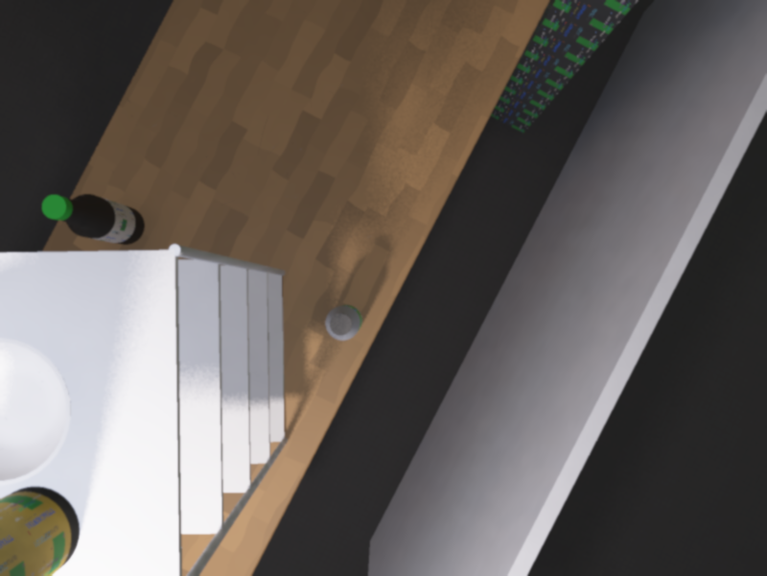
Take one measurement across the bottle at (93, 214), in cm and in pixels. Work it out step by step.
Real size ≈ 5.7 cm
Opposite edges: (89, 238), (97, 196)
Size in pixels = sqrt((97 - 89)^2 + (238 - 196)^2) = 43 px
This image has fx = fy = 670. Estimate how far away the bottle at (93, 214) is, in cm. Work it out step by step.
Depth = focal length * real size / size in pixels = 670 * 5.7 / 43 = 88.8 cm
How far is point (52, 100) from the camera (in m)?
1.89
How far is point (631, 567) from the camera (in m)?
1.88
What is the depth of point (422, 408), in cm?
188.4
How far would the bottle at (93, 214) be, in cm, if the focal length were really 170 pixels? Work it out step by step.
Depth = focal length * real size / size in pixels = 170 * 5.7 / 43 = 22.5 cm
